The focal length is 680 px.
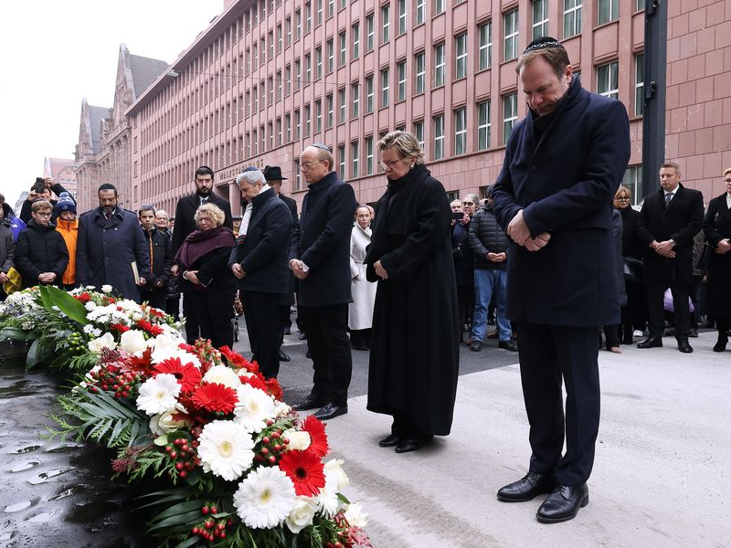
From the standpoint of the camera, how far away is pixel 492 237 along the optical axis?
29.4 feet

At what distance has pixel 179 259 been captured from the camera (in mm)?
6682

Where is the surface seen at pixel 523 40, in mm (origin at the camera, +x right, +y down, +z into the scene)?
(6422, -9521, 27998)

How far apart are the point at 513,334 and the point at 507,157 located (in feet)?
20.8

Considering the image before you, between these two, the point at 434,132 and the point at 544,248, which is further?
the point at 434,132

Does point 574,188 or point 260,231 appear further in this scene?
point 260,231

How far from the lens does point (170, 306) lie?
10.6m

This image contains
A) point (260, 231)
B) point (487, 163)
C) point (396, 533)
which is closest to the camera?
point (396, 533)

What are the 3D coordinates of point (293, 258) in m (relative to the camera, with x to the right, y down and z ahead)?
(-0.62, -0.13, 5.91)

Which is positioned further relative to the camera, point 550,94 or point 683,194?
point 683,194

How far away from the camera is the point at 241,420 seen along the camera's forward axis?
1711 millimetres

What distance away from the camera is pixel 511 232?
10.4ft

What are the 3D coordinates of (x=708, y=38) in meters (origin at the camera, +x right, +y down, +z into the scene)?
(8.78, -6.03, 17.69)

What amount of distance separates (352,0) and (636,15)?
21037mm

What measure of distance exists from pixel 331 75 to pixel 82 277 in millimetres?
37472

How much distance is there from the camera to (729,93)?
686 inches

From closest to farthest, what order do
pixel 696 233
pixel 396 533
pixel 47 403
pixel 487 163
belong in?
pixel 47 403 < pixel 396 533 < pixel 696 233 < pixel 487 163

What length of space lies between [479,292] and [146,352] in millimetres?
7240

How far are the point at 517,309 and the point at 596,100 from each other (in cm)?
103

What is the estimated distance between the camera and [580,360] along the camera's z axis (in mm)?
3178

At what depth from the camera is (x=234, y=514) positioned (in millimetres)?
1494

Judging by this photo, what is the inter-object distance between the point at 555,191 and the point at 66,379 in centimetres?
223

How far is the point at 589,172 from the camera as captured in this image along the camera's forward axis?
309 cm
